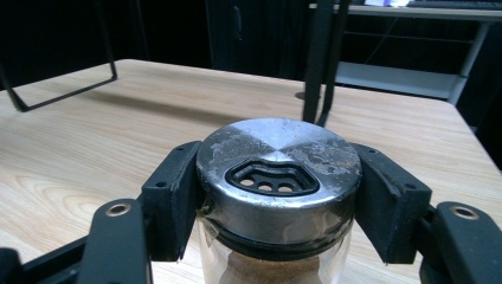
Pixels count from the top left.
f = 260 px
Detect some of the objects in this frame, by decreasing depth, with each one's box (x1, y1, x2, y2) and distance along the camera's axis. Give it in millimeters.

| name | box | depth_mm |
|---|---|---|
| white desk | [335, 5, 502, 104] | 1548 |
| black metal frame | [303, 0, 350, 127] | 196 |

